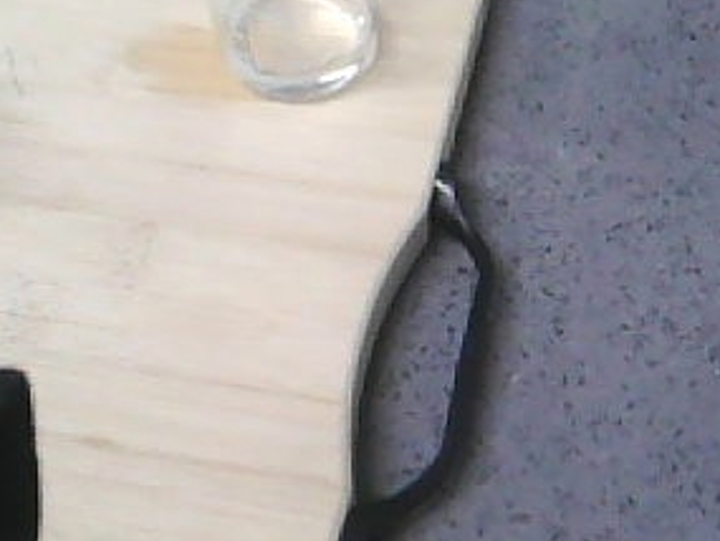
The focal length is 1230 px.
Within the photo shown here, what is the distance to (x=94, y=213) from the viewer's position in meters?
0.33

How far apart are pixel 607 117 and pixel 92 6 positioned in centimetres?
15.5

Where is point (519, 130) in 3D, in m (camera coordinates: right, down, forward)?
(0.046, -0.040, 0.351)

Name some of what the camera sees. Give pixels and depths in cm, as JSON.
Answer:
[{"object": "black handle", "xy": [468, 382], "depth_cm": 30.3}]

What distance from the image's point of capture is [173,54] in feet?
1.16

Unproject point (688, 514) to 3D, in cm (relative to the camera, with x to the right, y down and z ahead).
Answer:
(7.5, 5.5, 28.7)

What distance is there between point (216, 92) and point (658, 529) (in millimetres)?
164

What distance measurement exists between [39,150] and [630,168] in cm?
16.1

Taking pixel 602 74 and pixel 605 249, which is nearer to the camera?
pixel 605 249

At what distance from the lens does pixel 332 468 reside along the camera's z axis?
28.1cm

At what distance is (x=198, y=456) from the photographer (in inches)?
11.25

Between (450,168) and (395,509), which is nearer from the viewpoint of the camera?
(395,509)

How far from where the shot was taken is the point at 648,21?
1.217 ft

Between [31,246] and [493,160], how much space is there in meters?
0.12

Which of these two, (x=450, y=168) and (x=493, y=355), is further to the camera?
(x=450, y=168)

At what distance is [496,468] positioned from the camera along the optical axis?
0.30 metres

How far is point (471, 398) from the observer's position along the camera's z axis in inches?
12.04

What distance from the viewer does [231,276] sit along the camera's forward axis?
0.31 meters
